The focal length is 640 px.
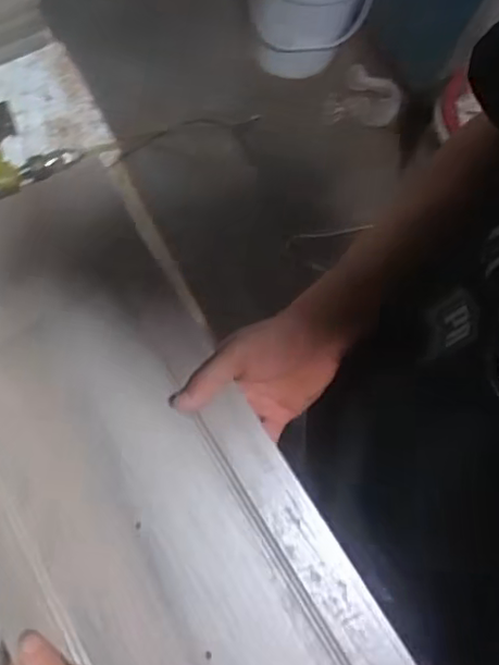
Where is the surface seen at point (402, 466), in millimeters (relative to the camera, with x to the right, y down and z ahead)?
(102, 86, 475)

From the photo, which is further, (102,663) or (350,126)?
(350,126)

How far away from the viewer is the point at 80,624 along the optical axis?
48.5 cm

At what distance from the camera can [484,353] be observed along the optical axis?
1.140 ft

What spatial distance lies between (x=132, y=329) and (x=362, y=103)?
1.504m

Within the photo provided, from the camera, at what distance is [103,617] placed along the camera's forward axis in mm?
488

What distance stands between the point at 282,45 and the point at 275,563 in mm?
1586

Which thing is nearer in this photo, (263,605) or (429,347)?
(429,347)

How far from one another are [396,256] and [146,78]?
1629 mm

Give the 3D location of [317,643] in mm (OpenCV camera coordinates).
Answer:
(44, 210, 498)

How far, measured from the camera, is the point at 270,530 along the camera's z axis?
495mm

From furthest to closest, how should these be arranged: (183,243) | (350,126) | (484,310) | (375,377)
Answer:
1. (350,126)
2. (183,243)
3. (375,377)
4. (484,310)

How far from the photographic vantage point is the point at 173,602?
49.5 cm

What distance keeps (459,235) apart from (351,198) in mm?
1258

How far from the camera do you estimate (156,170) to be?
5.269 ft

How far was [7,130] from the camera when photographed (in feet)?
2.202

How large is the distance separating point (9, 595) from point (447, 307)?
36.8 centimetres

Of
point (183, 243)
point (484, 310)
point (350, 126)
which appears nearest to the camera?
point (484, 310)

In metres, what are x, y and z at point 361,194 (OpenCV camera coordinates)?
(0.293, -0.373, 1.705)

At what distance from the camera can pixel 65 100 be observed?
2.350 feet

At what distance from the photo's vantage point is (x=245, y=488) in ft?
1.637

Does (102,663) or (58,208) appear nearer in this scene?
(102,663)

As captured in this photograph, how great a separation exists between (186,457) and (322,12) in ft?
4.977
